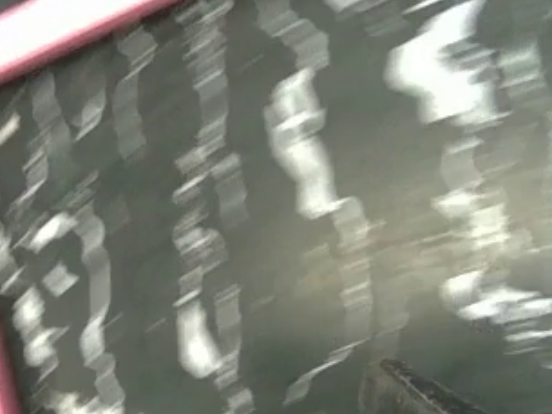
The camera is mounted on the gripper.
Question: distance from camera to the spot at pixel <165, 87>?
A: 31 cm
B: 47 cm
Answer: A

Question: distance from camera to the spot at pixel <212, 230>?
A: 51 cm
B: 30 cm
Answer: B

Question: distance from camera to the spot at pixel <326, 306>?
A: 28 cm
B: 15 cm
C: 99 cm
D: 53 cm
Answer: A

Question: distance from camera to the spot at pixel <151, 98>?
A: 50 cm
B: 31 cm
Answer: B

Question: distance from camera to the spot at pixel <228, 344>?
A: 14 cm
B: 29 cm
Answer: B

